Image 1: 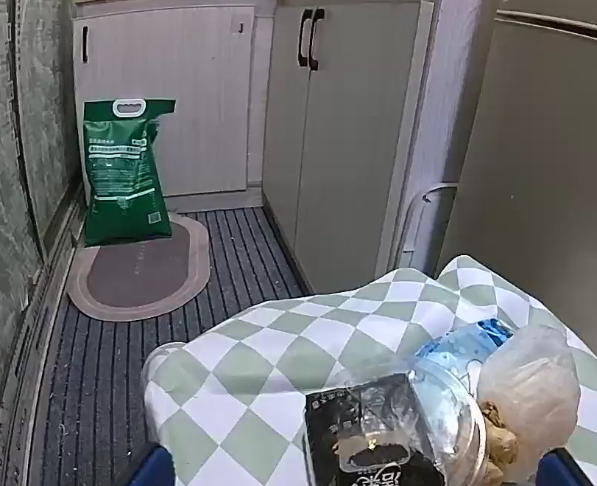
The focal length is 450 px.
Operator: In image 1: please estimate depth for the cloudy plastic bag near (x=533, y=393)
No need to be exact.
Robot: 189 mm.
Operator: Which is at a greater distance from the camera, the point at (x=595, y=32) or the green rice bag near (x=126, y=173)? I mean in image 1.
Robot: The green rice bag near (x=126, y=173).
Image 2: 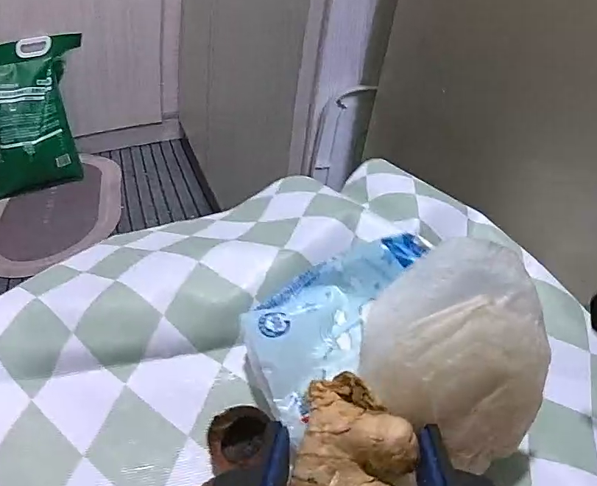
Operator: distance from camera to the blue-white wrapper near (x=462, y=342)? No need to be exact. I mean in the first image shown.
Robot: 238 mm.
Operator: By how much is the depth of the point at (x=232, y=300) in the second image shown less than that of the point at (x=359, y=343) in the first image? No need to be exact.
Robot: 93 mm.
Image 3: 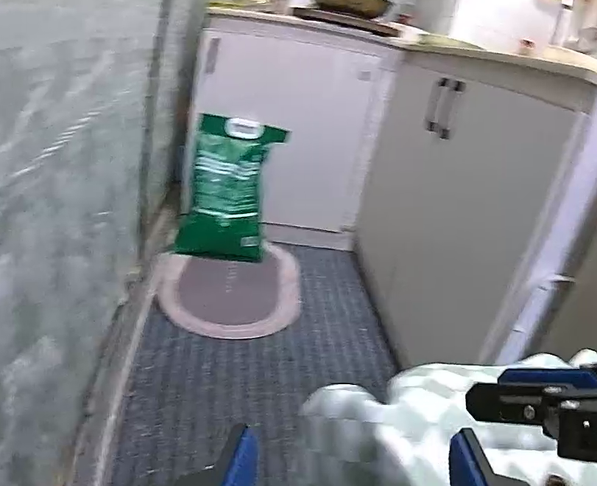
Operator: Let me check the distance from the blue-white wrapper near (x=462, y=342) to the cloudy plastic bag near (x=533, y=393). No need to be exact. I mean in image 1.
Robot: 56 mm.
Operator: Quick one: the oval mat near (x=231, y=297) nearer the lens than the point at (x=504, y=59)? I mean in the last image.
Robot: No.
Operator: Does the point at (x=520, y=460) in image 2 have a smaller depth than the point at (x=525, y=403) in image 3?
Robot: Yes.
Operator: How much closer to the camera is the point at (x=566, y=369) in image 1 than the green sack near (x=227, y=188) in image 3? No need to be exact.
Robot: 1127 mm.
